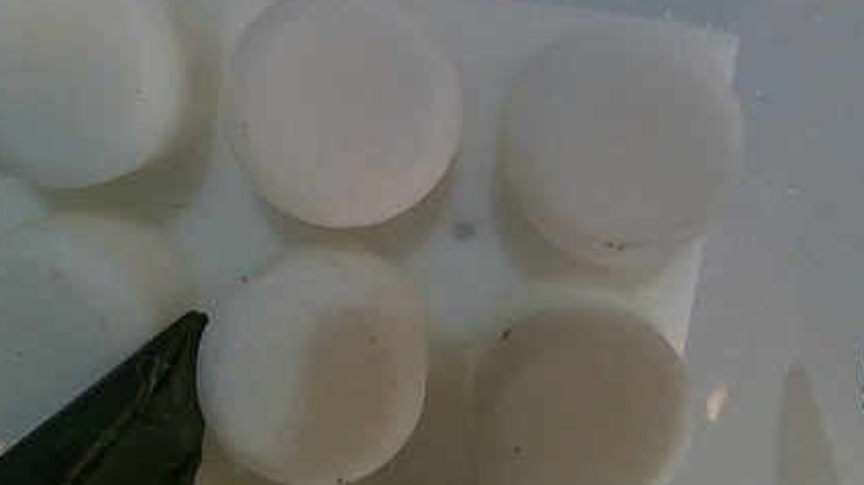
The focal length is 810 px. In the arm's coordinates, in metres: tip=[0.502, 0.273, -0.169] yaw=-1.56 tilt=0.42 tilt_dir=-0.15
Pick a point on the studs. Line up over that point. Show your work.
Studs: at (341, 111)
Where the gripper would land: (526, 360)
Error right in the picture ~ -0.023 m
Error up in the picture ~ 0.030 m
Picture right, in the arm's axes = (cos(yaw), sin(yaw)) = (cos(-1.56), sin(-1.56)) = (0.011, -1.000)
Picture up, in the arm's axes = (-sin(yaw), cos(yaw)) = (1.000, 0.011)
Move = error right * picture right + error up * picture up = -0.023 * (0.011, -1.000) + 0.030 * (1.000, 0.011) = (0.030, 0.023) m
Target = tip + move = (0.502, 0.273) + (0.030, 0.023) = (0.532, 0.296) m
Length of the move = sqrt(0.030**2 + 0.023**2) = 0.038 m
Lined up to begin with (within 0.02 m)? 0.038 >= 0.02, so no
